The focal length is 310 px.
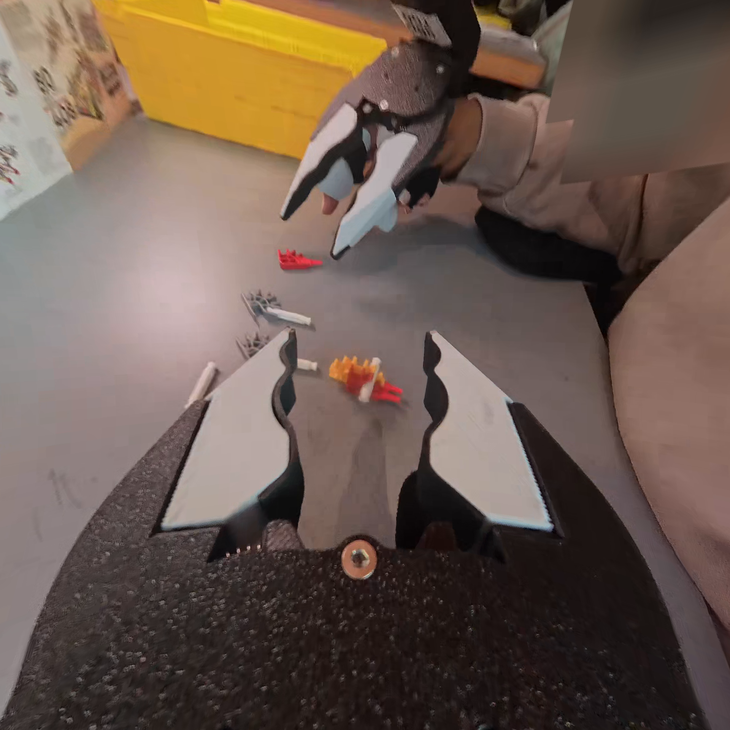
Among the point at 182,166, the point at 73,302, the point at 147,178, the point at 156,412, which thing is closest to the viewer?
the point at 156,412

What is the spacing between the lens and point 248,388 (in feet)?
0.321

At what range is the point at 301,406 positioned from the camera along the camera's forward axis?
0.195m

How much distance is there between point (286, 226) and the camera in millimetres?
310

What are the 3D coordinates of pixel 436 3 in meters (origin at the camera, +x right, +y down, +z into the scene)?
(0.043, -0.217, 0.184)

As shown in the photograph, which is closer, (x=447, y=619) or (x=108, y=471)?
(x=447, y=619)

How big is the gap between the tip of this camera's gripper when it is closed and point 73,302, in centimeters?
21.4

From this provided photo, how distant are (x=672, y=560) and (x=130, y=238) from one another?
1.448 feet

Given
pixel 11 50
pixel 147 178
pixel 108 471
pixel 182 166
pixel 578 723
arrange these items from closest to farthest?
1. pixel 578 723
2. pixel 108 471
3. pixel 11 50
4. pixel 147 178
5. pixel 182 166

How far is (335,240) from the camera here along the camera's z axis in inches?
9.58

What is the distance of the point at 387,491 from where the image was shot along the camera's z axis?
0.172 meters

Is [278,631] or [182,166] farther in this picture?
[182,166]

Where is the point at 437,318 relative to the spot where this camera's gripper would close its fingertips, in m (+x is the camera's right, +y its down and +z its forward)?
(0.062, -0.026, 0.111)

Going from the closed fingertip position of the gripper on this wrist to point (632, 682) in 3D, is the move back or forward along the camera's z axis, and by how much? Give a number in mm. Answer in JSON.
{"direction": "back", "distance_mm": 111}

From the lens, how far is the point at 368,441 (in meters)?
0.187

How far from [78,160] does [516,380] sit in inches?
18.52

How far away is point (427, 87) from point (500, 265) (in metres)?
0.172

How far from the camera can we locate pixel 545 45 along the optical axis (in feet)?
2.172

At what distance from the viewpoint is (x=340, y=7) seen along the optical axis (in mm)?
507

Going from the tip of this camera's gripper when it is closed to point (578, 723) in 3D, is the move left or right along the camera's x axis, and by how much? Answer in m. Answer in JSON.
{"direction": "right", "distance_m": 0.026}

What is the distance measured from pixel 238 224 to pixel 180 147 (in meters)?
0.178

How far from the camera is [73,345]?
195 millimetres

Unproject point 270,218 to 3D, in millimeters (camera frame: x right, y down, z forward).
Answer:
(-97, -150, 313)

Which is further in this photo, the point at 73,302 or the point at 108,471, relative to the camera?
the point at 73,302

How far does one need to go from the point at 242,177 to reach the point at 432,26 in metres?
0.240

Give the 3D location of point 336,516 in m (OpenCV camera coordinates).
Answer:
(-0.015, 0.079, 0.161)

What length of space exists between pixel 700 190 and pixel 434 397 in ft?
1.143
